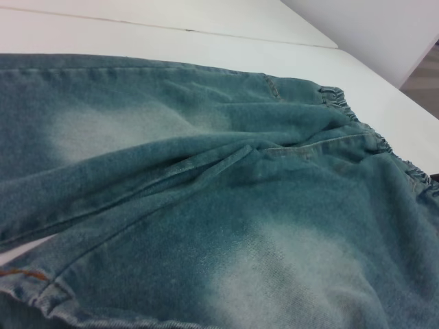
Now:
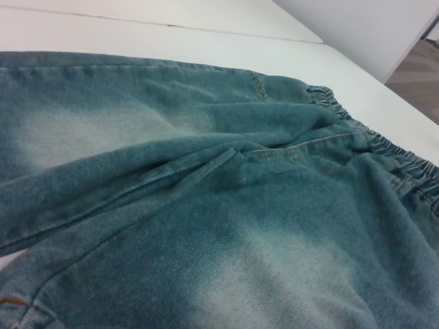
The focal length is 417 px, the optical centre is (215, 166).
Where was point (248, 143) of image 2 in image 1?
[263, 141]
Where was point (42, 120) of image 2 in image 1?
[71, 118]
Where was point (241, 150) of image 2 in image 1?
[257, 147]
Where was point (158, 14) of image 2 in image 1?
[176, 20]
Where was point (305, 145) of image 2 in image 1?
[319, 145]
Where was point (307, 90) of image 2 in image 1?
[319, 90]
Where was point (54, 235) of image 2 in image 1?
[86, 220]
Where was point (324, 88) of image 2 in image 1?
[336, 89]
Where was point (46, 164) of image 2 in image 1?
[77, 157]
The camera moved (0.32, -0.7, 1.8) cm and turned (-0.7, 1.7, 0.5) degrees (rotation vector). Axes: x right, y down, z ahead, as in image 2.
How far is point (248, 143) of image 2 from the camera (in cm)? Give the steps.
Match in image 1: (263, 141)
Lens distortion: small
With the camera's turn undone = (263, 141) rotated by (0.7, -1.7, -0.5) degrees = (250, 136)
Parallax in y = 136 - 143 = -7 px, too small to triangulate
Estimated depth ≈ 34.2 cm
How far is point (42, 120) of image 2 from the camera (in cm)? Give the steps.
Match in image 1: (71, 118)
Lens distortion: small
With the camera's turn undone = (71, 118) rotated by (0.7, -1.7, -0.5) degrees = (56, 114)
Parallax in x = 56 - 42 = 14 px
Pixels from centre = 56 - 215 = -159 px
Depth = (focal length × move right - pixels from centre × move ahead) / parallax = (417 × 0.32 - (-159) × 1.8) / 14 = (133.44 - (-286.2)) / 14 = 419.64 / 14 = 30.0 cm
